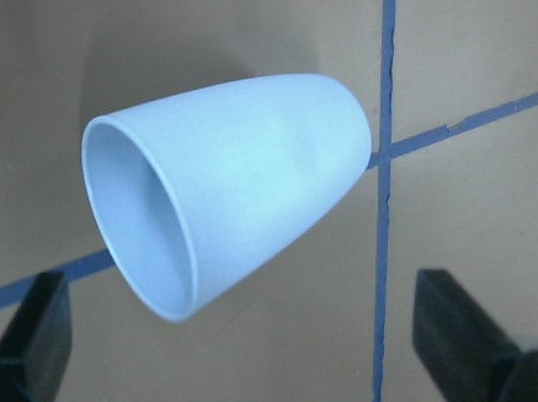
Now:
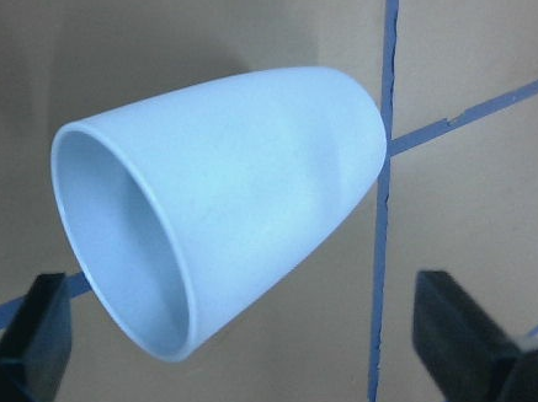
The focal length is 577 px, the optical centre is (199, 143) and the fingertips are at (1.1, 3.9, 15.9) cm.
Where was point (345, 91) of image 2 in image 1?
[335, 96]
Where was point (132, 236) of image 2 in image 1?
[149, 216]
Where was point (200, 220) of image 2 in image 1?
[204, 202]
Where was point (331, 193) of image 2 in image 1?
[318, 183]
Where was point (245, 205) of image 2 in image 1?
[242, 189]
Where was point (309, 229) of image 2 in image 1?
[298, 211]
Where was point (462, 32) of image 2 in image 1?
[460, 45]
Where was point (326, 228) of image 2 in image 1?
[315, 213]
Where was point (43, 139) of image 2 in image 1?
[76, 130]
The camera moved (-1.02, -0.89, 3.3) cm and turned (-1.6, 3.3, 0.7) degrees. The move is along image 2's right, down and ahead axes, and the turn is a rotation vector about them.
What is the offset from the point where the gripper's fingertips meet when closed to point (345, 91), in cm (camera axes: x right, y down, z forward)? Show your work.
In image 1: (335, 96)
Lens distortion: small
With the camera's turn undone = (335, 96) rotated by (1.6, -3.3, -0.7) degrees = (300, 79)
Disparity in x = 300 − 345 = -45 px
Pixels from centre = 300 − 199 = 101 px
Depth = (focal length × move right − pixels from centre × move ahead) ÷ disparity = (577 × (-1.02) − 101 × 3.3) ÷ (-45) = (-588.54 − 333.3) ÷ (-45) = -921.84 ÷ (-45) = 20.5 cm
Right of the camera = (x − centre x) × depth ÷ focal length = (345 − 199) × 20.5 ÷ 577 = 5.2 cm
Down from the camera = (y − centre y) × depth ÷ focal length = (91 − 143) × 20.5 ÷ 577 = -1.8 cm
Offset = (right, down, depth) − fingertips = (5.2, -1.8, 20.5) − (1.1, 3.9, 15.9) = (4.1, -5.7, 4.6) cm
If I closed now, would that point be between the fingertips? no
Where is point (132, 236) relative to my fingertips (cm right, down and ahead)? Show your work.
In image 1: (149, 216)
Lens distortion: small
With the camera's turn undone = (149, 216) rotated by (1.6, -3.3, -0.7) degrees = (116, 201)
Disparity in y = 201 − 236 = -35 px
Pixels from centre = 201 − 143 = 58 px
Depth = (focal length × move down − pixels from centre × move ahead) ÷ disparity = (577 × (-0.89) − 58 × 3.3) ÷ (-35) = (-513.53 − 191.4) ÷ (-35) = -704.93 ÷ (-35) = 20.1 cm
Right of the camera = (x − centre x) × depth ÷ focal length = (132 − 199) × 20.1 ÷ 577 = -2.3 cm
Down from the camera = (y − centre y) × depth ÷ focal length = (236 − 143) × 20.1 ÷ 577 = 3.2 cm
Offset = (right, down, depth) − fingertips = (-2.3, 3.2, 20.1) − (1.1, 3.9, 15.9) = (-3.4, -0.7, 4.2) cm
If I closed now, would that point be between the fingertips? no
